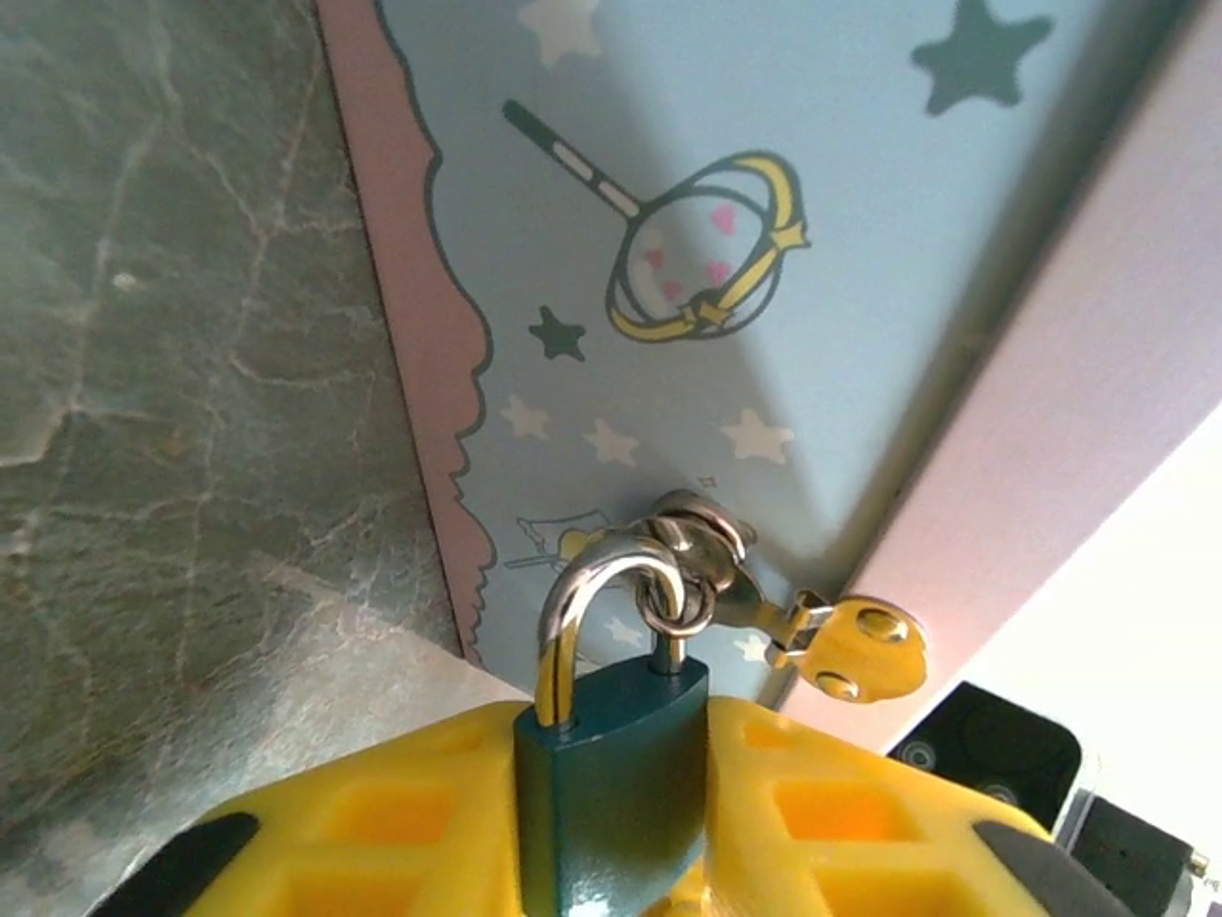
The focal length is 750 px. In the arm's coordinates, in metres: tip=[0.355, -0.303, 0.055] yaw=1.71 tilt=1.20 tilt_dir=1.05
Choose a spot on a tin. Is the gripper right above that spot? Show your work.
Tin: pixel (821, 251)
Where the gripper would land: (337, 597)
Error right in the image ≈ 0.033 m
Error up in the image ≈ 0.055 m
Image right, in the arm's axes = (cos(yaw), sin(yaw)) = (cos(1.71), sin(1.71)) = (-0.139, 0.990)
Image up, in the arm's axes = (-sin(yaw), cos(yaw)) = (-0.990, -0.139)
Move = error right × image right + error up × image up = 0.033 × (-0.139, 0.990) + 0.055 × (-0.990, -0.139) = (-0.059, 0.025) m
New position = tip + move = (0.355, -0.303) + (-0.059, 0.025) = (0.296, -0.278) m
Distance to move = √((-0.059)² + 0.025²) = 0.064 m
Lined up (within 0.02 m)? 0.064 ≥ 0.02, so no
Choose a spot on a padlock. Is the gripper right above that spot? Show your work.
Padlock: pixel (611, 784)
Where the gripper would land: (337, 597)
Error right in the image ≈ -0.006 m (measured parallel to the ground, though from here the point appears right of the landing spot)
Error up in the image ≈ 0.011 m (measured parallel to the ground, though from here the point appears below the landing spot)
Image right, in the arm's axes = (cos(yaw), sin(yaw)) = (cos(1.71), sin(1.71)) = (-0.139, 0.990)
Image up, in the arm's axes = (-sin(yaw), cos(yaw)) = (-0.990, -0.139)
Move = error right × image right + error up × image up = -0.006 × (-0.139, 0.990) + 0.011 × (-0.990, -0.139) = (-0.010, -0.007) m
New position = tip + move = (0.355, -0.303) + (-0.010, -0.007) = (0.345, -0.310) m
Distance to move = √((-0.010)² + (-0.007)²) = 0.012 m
Lined up (within 0.02 m)? 0.012 < 0.02, so yes
